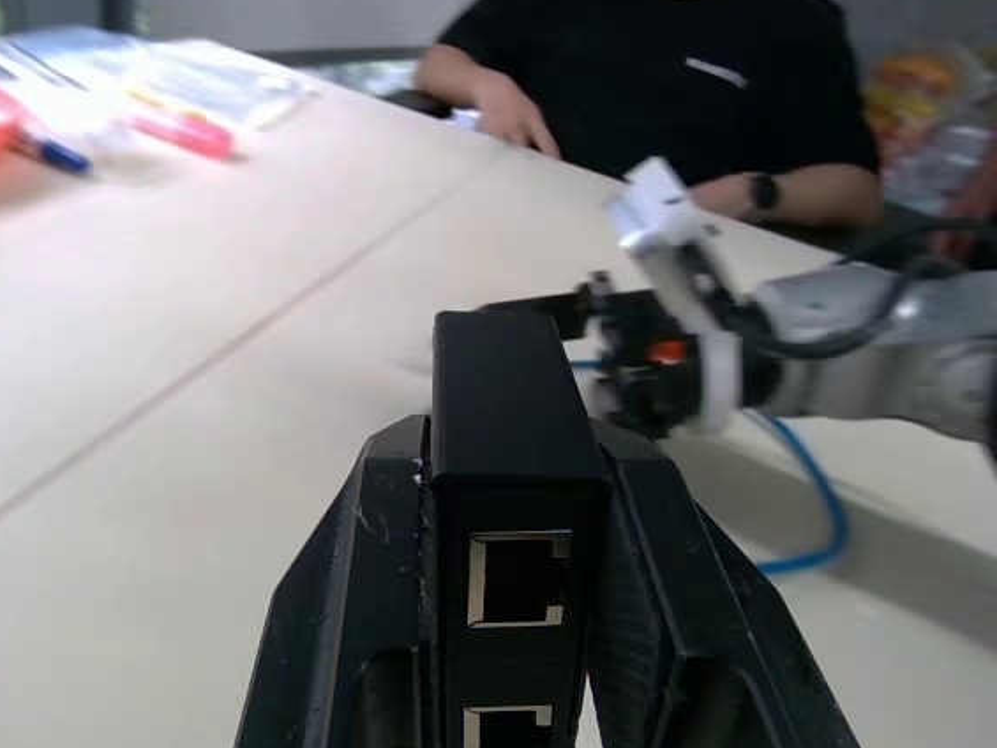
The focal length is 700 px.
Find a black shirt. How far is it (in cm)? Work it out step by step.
Position in the image: (727, 78)
Endpoints: (475, 58), (855, 88)
Apparent span = √((855 - 475)² + (88 - 58)²) = 381 px
Actual span ≈ 53.4 cm
Depth = focal length × actual span / apparent span = 700 × 53.4 / 381 = 98.1 cm
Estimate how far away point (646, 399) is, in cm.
28.6
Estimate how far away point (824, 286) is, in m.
0.288
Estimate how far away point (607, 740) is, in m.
0.072
